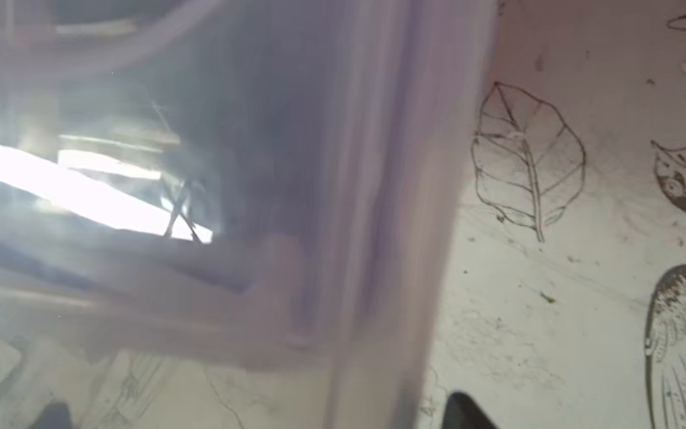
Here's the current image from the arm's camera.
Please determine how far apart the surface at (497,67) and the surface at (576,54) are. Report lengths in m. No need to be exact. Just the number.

0.02

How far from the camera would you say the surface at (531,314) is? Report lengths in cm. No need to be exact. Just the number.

21

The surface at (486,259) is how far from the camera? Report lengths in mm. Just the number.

200

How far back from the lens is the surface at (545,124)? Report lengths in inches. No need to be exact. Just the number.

7

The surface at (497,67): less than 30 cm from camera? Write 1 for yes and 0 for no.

1

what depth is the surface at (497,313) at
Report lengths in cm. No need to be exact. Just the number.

21

